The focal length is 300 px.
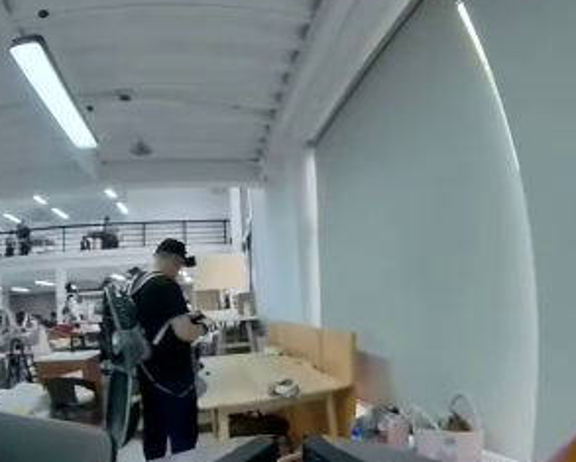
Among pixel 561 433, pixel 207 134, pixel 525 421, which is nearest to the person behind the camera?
pixel 561 433

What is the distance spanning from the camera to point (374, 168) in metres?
1.70

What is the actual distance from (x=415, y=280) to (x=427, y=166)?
1.766 feet

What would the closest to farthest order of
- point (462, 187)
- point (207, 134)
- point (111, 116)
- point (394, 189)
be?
point (462, 187) < point (394, 189) < point (111, 116) < point (207, 134)

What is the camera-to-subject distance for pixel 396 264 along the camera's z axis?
148.7cm

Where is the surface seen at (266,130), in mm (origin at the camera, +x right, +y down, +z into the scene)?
(-224, -1035, 3037)

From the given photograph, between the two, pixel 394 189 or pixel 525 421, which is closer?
pixel 525 421

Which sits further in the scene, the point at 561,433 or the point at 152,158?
the point at 152,158

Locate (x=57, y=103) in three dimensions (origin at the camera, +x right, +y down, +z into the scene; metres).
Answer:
(-1.467, -0.875, 1.620)

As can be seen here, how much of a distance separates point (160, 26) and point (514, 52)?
1.85m

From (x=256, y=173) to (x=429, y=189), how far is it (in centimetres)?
262.2

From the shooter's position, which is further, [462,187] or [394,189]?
[394,189]

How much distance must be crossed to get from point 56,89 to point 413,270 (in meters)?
2.28

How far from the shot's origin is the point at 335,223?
219.6 centimetres

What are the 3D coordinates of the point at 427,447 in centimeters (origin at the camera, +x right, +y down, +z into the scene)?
(58.3, 87.8, 94.0)

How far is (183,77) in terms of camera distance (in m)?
2.11

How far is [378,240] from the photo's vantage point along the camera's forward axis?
165.7cm

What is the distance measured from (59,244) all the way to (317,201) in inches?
167.23

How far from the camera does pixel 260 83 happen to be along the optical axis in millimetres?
2324

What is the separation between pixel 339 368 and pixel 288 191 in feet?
5.53

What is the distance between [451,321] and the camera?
1.10 metres

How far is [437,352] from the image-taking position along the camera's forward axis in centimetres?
115.4

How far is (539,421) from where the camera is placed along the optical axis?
24.35 inches
